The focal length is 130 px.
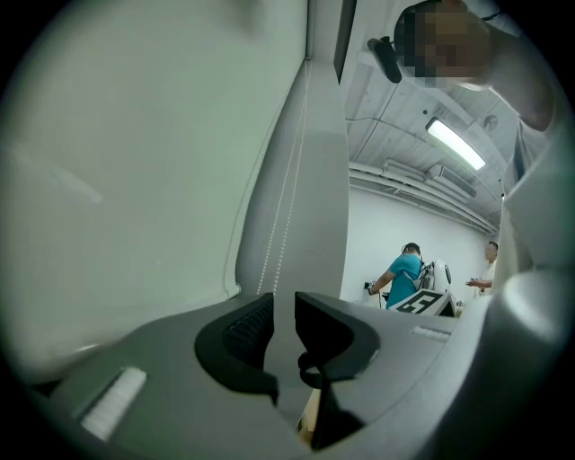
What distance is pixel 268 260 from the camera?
267 millimetres

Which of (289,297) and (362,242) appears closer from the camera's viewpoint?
(289,297)

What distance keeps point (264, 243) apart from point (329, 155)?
0.28 metres

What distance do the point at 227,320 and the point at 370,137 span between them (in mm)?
2326

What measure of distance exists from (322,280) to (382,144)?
228.6 centimetres

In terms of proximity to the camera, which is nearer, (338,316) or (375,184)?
(338,316)

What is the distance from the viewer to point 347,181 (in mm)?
303

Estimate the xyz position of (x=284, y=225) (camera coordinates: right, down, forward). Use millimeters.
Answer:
(-3, -7, 283)

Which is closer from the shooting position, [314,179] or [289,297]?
[289,297]

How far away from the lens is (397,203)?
2145mm

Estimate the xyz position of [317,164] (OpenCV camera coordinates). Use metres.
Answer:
(0.081, -0.160, 0.318)

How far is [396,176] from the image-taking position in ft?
5.43

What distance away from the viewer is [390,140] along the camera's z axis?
1.44 meters

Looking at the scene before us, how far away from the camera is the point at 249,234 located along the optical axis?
0.921ft

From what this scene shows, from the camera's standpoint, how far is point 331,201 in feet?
0.96

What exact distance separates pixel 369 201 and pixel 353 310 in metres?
2.62

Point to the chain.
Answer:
(290, 207)

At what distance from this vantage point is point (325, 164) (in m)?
0.32
